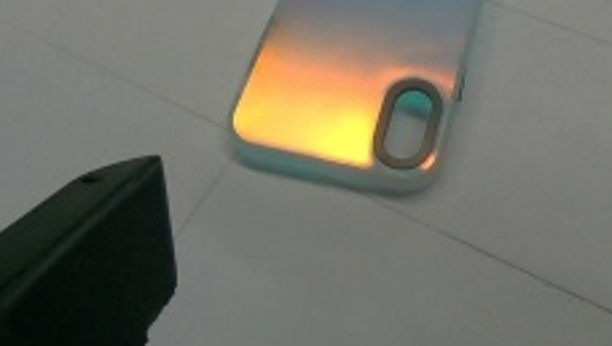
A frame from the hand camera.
What's the depth to the point at (216,54), in inches?
Answer: It's roughly 9.2 in from the lens.
camera distance: the point at (597,138) less than the point at (218,122)?
Answer: Yes.
i need the depth for the point at (430,73)
Report lengths in inches.
Answer: Approximately 8.1 in.
How far is the point at (371,52) from me, looking through this camera, in inches?
Answer: Around 8.5 in.
At what distance from the camera does the point at (342,301) appear, in inches?
Answer: It's about 7.1 in away.
Kindly provide the distance between the point at (216,54) and the point at (119,127). Report lengths in inches.
Answer: Estimated: 1.7 in.
distance from the point at (597,138) to the point at (218,122), in inches?
Answer: Approximately 5.3 in.
The point at (430,73) to the point at (342,301), how far, in inches?
Answer: Best guess: 3.4 in.
